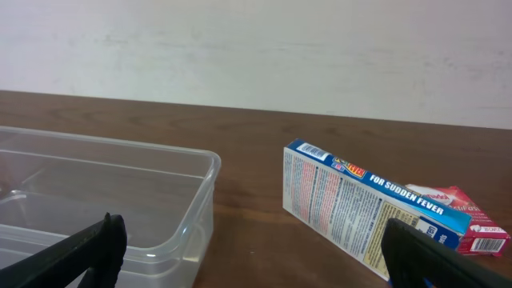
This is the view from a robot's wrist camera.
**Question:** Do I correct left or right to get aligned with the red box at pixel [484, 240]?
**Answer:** right

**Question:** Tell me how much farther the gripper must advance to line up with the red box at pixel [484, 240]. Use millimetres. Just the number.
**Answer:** 137

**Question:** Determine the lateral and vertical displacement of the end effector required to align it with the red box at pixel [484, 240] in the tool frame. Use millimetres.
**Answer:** right: 245 / down: 138

